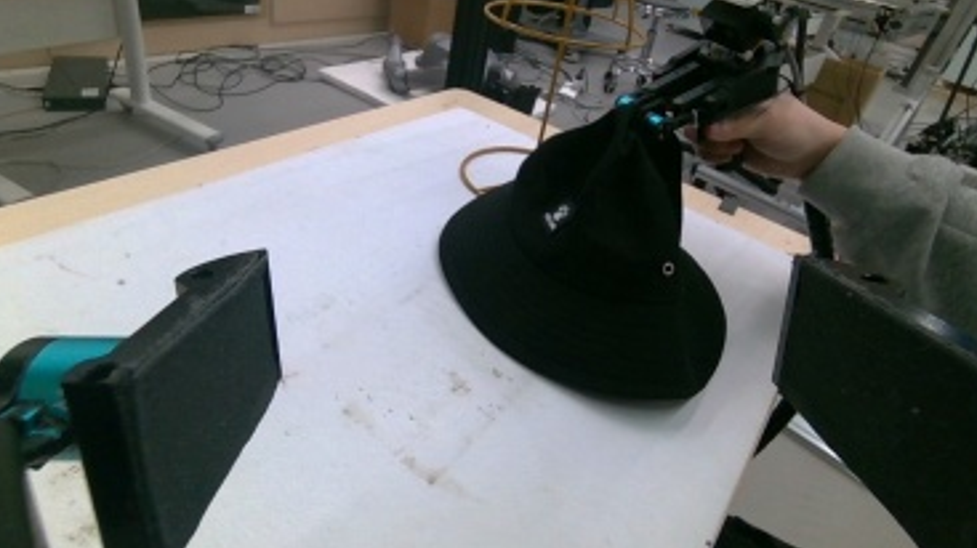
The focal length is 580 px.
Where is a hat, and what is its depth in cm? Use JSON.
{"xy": [584, 291], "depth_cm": 47.8}
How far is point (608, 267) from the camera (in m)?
0.459
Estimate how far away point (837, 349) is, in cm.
8.2
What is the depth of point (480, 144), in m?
0.735
